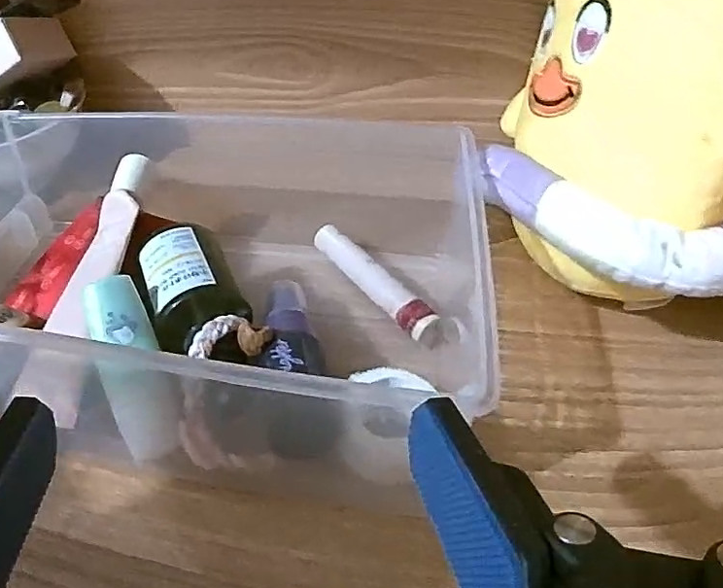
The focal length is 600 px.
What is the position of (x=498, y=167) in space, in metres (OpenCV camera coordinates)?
(0.061, -0.054, 0.255)

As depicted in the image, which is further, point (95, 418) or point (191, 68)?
point (191, 68)

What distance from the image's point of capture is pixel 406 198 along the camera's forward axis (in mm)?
301

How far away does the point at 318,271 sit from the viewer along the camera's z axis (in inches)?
12.14

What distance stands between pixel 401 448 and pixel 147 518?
99 mm

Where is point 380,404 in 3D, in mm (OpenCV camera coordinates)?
(6, 30, 161)

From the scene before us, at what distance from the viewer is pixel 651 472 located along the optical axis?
222 millimetres

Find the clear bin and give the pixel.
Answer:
(477, 284)

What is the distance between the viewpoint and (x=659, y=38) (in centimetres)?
20.3

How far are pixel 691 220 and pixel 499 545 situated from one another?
0.619 feet

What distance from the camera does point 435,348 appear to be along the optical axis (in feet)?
0.883

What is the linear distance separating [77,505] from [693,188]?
27.0 centimetres

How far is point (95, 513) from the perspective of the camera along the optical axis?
0.199 metres

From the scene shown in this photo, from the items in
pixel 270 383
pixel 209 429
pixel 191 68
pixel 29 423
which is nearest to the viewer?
pixel 29 423

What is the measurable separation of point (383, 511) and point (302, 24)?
0.939 feet

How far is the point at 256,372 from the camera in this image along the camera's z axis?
162mm

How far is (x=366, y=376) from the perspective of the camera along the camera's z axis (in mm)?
222

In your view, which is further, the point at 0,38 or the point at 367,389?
the point at 0,38
